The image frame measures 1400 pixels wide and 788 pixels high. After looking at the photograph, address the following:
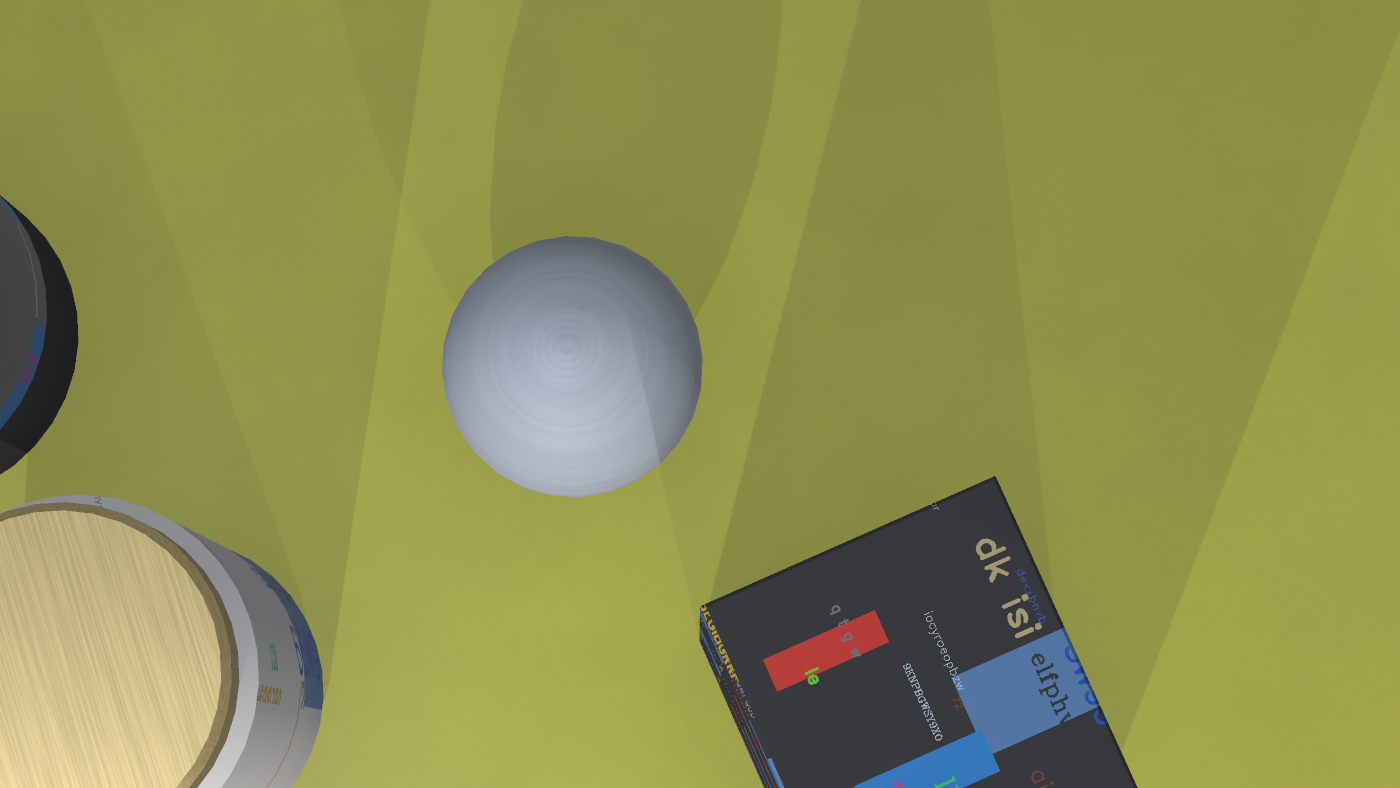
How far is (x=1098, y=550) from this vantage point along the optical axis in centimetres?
80.3

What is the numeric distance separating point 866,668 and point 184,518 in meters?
0.241

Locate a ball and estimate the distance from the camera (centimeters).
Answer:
(572,366), 74.2 centimeters

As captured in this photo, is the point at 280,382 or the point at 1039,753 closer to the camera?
the point at 1039,753

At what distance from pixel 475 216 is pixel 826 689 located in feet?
0.743

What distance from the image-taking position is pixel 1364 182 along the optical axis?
0.816 meters

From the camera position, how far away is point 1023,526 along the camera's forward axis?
2.638 feet

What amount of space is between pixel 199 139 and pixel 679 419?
0.524 feet

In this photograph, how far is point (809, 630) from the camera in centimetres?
63.8

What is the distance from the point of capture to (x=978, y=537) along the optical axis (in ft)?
2.102

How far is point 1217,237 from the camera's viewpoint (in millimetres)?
814

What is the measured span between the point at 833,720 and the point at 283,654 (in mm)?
153

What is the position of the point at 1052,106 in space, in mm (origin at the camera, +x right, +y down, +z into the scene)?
(95, -78, 819)

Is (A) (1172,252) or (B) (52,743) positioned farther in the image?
(A) (1172,252)

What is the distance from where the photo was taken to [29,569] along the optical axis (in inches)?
25.93

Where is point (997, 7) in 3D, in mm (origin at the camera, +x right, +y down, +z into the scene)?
(81, -105, 822)

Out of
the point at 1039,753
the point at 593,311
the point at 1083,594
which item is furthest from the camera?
the point at 1083,594

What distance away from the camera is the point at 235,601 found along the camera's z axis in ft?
2.219
